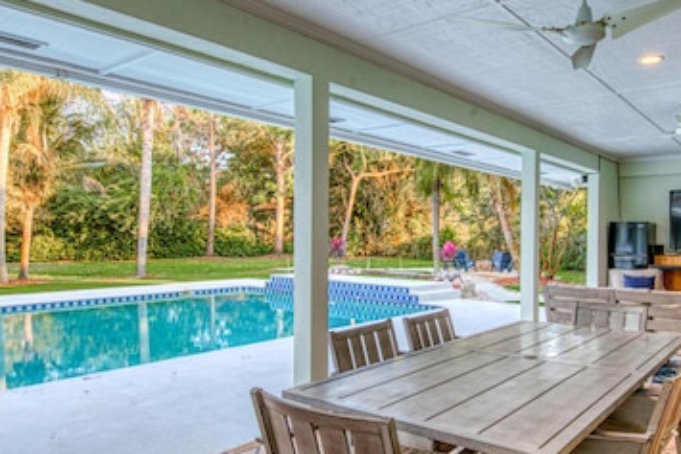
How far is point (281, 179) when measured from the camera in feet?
52.9

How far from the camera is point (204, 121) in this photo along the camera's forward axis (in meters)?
16.5

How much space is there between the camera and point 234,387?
4.35 meters

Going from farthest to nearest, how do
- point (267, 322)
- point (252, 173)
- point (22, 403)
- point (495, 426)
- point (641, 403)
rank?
point (252, 173), point (267, 322), point (22, 403), point (641, 403), point (495, 426)

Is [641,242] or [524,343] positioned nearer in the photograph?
[524,343]

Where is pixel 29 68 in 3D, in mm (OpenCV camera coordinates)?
(-1867, -973, 3549)

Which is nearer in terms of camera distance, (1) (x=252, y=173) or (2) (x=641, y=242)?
(2) (x=641, y=242)

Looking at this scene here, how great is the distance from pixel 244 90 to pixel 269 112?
2.25ft

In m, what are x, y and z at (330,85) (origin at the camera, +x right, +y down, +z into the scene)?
(-0.04, -0.97, 3.66)

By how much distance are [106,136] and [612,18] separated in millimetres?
15012

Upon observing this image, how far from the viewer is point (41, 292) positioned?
10.6 metres

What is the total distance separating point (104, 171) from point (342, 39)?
1379 cm

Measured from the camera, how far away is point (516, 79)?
4.26m

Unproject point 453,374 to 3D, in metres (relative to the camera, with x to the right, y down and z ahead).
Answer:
(0.49, 0.63, 2.18)

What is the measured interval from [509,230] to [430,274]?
255cm

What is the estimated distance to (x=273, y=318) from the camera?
9.25 m

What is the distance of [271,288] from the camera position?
1198 cm

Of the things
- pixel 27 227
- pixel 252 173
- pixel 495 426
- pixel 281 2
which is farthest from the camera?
pixel 252 173

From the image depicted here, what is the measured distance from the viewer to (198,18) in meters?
2.91

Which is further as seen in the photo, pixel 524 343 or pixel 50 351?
pixel 50 351

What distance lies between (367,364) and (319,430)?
1.17m

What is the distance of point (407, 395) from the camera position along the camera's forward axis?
1913mm

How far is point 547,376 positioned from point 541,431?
672mm
